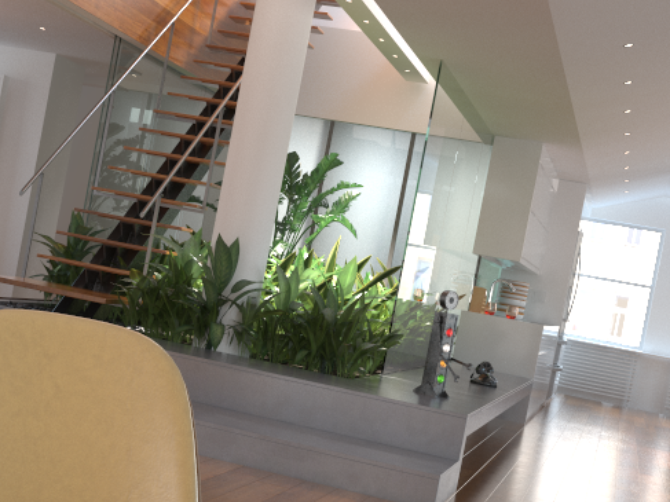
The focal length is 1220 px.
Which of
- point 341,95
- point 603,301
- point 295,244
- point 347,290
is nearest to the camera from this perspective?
point 347,290

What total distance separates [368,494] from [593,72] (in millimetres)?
3133

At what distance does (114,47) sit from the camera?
8639mm

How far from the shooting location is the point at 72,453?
205 cm

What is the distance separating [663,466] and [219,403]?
4013 millimetres

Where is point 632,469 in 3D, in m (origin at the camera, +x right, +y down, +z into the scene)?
(1.95, 1.44, 8.12)

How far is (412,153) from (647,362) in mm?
5264

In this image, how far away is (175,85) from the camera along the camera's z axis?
9.75 meters

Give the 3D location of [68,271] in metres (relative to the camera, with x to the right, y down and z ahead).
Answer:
(-1.72, 0.13, 7.76)

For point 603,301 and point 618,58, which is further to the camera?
point 603,301

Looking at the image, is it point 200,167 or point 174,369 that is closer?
point 174,369

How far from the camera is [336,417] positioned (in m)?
5.85

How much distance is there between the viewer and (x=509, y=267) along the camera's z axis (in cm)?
1245

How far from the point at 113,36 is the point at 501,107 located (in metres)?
2.79

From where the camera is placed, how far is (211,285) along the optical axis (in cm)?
647

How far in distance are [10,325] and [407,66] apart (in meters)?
8.33

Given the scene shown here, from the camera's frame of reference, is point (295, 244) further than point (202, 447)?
Yes

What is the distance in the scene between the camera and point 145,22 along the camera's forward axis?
28.5ft

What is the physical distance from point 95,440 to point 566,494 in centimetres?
470

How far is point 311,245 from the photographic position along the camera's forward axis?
1109 cm

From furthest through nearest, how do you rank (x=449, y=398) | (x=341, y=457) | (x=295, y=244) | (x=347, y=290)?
(x=295, y=244), (x=347, y=290), (x=449, y=398), (x=341, y=457)

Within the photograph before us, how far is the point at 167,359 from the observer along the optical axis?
7.07ft

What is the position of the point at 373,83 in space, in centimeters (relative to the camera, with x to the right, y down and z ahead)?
(34, -149, 1097)
